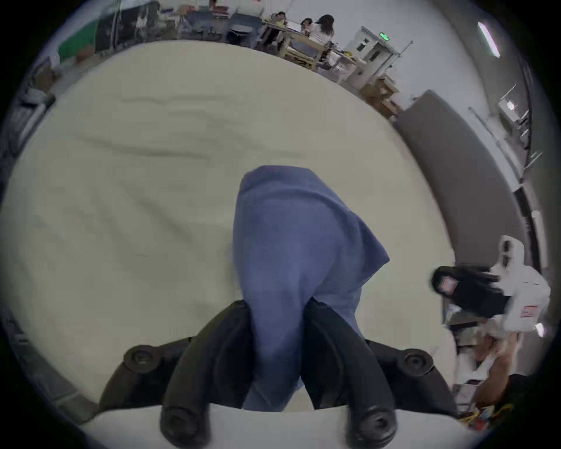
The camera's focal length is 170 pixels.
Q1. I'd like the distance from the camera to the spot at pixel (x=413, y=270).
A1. 12.6 inches

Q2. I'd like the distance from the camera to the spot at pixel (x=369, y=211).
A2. 12.8 inches

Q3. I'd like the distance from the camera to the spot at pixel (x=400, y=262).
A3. 12.2 inches

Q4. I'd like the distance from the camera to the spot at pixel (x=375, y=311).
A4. 9.3 inches

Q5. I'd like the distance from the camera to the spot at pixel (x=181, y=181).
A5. 8.0 inches

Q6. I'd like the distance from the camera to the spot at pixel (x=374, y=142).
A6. 20.5 inches

